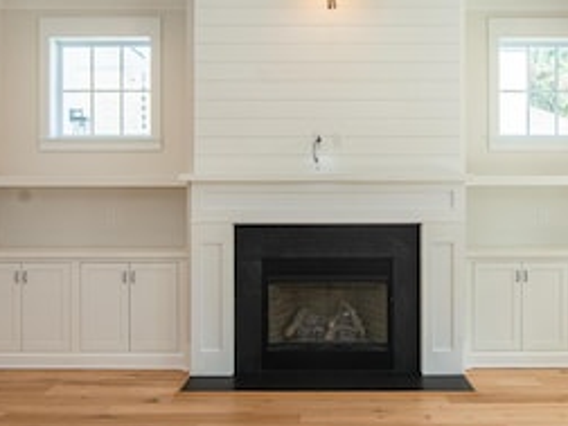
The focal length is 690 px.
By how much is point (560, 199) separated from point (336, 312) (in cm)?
205

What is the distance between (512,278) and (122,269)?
283 centimetres

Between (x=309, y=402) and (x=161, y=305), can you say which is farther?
(x=161, y=305)

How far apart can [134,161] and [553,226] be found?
3.40 metres

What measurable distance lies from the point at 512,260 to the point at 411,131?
119 cm

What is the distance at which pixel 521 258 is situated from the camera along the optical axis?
192 inches

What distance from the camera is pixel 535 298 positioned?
4.90 meters

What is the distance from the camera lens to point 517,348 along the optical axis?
4.93m

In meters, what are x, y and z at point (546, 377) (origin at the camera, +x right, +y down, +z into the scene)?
(1.81, 1.12, 4.65)

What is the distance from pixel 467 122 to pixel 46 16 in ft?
11.4

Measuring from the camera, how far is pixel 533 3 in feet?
17.3

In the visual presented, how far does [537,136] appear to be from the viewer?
5359mm

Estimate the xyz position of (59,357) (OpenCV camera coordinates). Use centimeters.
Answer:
(-160, 103, 516)

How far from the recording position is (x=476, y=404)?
13.5ft

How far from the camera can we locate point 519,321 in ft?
16.1

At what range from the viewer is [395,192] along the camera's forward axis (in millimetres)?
4737

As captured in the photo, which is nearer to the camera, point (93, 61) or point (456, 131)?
point (456, 131)

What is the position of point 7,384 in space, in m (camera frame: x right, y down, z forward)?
(-1.81, 1.13, 4.78)

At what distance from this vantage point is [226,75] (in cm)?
481

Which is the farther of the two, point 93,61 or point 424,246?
point 93,61

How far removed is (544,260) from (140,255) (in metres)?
2.92
